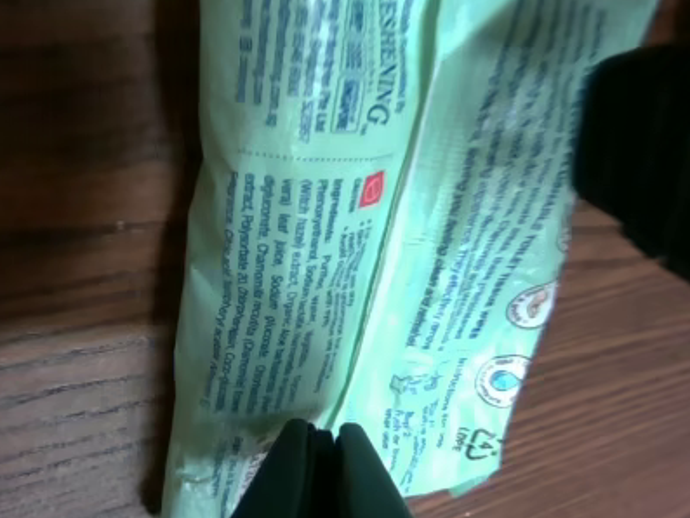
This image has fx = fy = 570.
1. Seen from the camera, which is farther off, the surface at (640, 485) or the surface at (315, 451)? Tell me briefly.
That would be the surface at (640, 485).
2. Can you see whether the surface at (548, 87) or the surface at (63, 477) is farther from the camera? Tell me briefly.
Probably the surface at (63, 477).
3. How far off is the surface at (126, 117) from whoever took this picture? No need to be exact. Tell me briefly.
88 millimeters from the camera.
